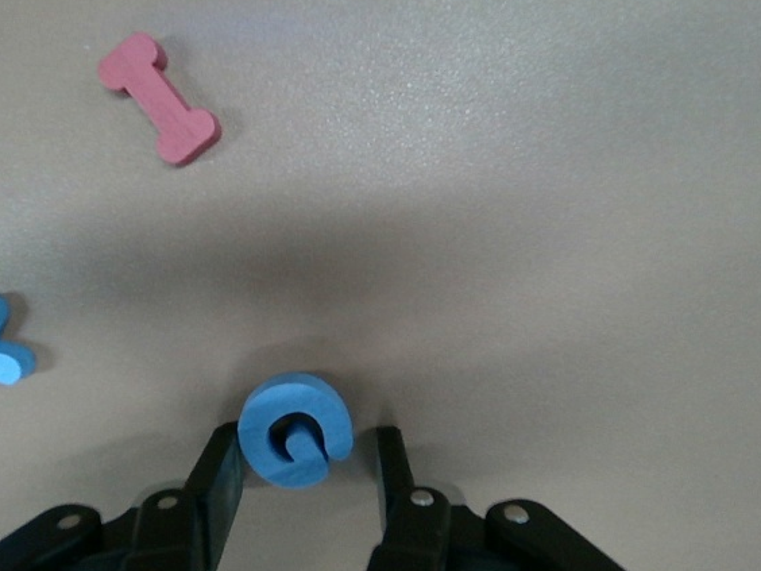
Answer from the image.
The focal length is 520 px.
The true width of the round blue letter is 3.2 cm.
